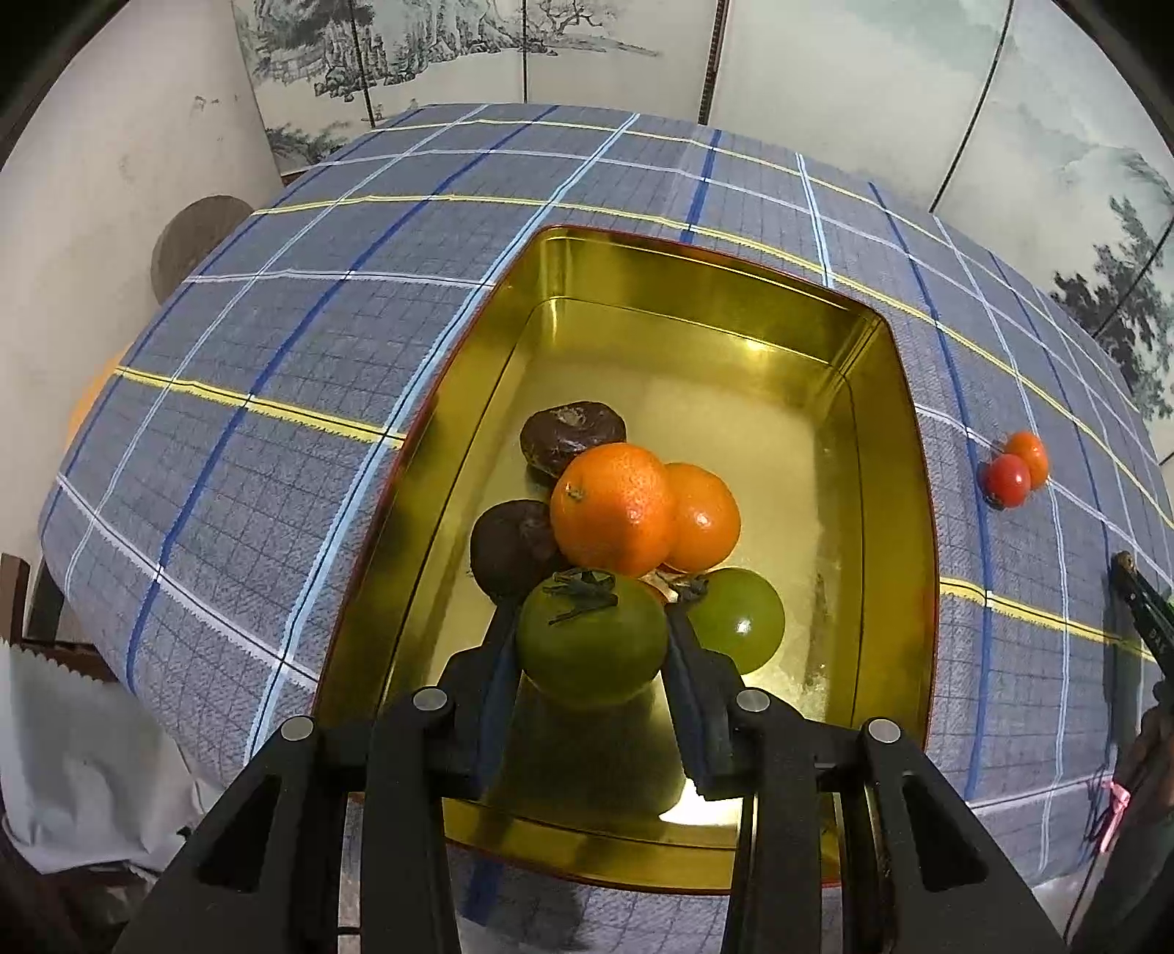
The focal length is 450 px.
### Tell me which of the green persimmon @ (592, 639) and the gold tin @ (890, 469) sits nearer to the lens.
green persimmon

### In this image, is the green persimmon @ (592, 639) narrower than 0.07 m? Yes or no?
yes

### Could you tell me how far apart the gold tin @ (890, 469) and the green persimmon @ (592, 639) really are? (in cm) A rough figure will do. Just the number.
15

